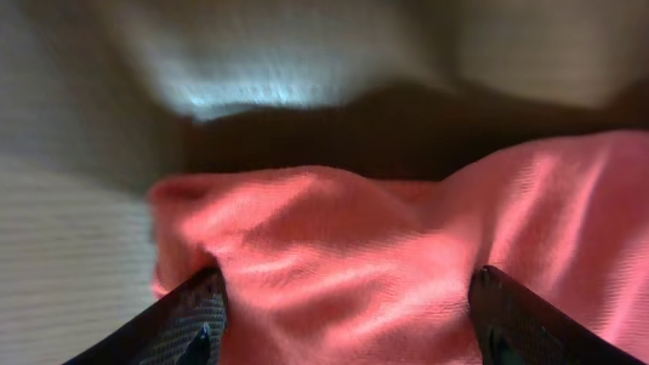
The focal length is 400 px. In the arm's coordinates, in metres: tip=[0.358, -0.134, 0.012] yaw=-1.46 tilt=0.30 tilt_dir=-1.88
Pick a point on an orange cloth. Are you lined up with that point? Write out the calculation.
Orange cloth: at (316, 256)
Spot straight below the gripper: (345, 285)
Error right in the picture ~ -0.007 m
Error up in the picture ~ 0.009 m
Picture right, in the arm's axes = (cos(yaw), sin(yaw)) = (cos(-1.46), sin(-1.46)) = (0.111, -0.994)
Picture up, in the arm's axes = (-sin(yaw), cos(yaw)) = (0.994, 0.111)
Move = error right * picture right + error up * picture up = -0.007 * (0.111, -0.994) + 0.009 * (0.994, 0.111) = (0.008, 0.008) m
New position = tip + move = (0.358, -0.134) + (0.008, 0.008) = (0.366, -0.126) m
Length of the move = sqrt(0.008**2 + 0.008**2) = 0.011 m
Lined up (within 0.02 m)? 0.011 < 0.02, so yes
